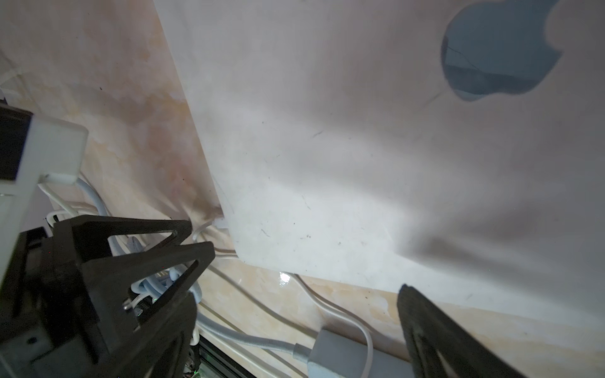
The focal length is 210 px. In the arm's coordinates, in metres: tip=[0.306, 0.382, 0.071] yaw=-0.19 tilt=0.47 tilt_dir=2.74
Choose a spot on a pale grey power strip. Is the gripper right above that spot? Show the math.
Pale grey power strip: at (337, 358)
Spot straight below the gripper: (327, 251)
Error right in the image ≈ 0.013 m
Error up in the image ≈ -0.082 m
Image right, in the arm's axes = (cos(yaw), sin(yaw)) = (cos(-0.19), sin(-0.19)) = (0.982, -0.189)
Image up, in the arm's axes = (-sin(yaw), cos(yaw)) = (0.189, 0.982)
Move = error right * image right + error up * image up = 0.013 * (0.982, -0.189) + (-0.082) * (0.189, 0.982) = (-0.003, -0.083) m
Target = tip + move = (0.306, 0.382) + (-0.003, -0.083) = (0.303, 0.299) m
Distance to move = sqrt((-0.003)^2 + (-0.083)^2) = 0.083 m
Lined up (within 0.02 m)? 0.083 >= 0.02, so no
